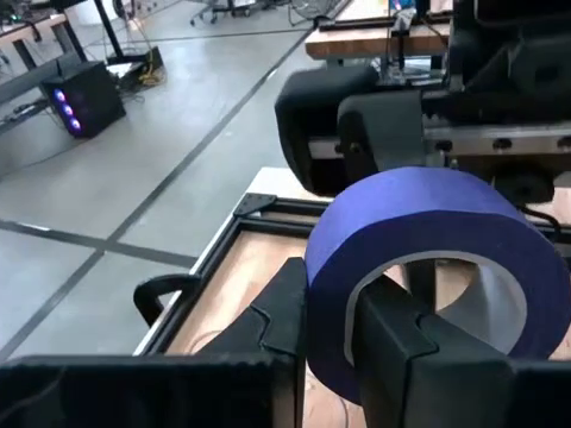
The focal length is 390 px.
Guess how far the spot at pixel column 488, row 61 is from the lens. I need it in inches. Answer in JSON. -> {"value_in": 5.6}
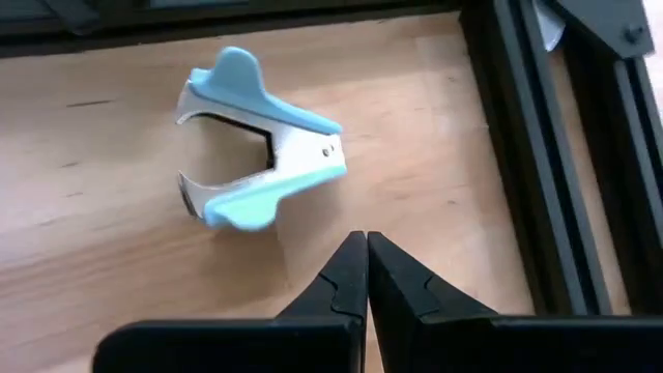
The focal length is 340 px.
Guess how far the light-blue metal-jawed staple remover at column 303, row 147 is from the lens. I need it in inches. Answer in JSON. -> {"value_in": 4.1}
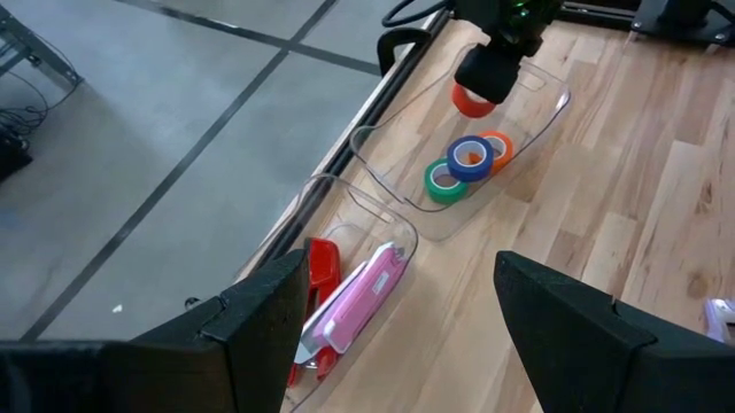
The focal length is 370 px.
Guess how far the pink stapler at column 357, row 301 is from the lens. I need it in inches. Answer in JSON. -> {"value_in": 15.4}
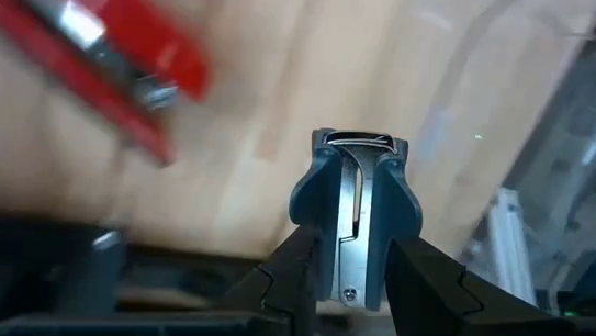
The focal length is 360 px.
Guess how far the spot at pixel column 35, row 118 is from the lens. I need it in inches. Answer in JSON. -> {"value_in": 8.2}
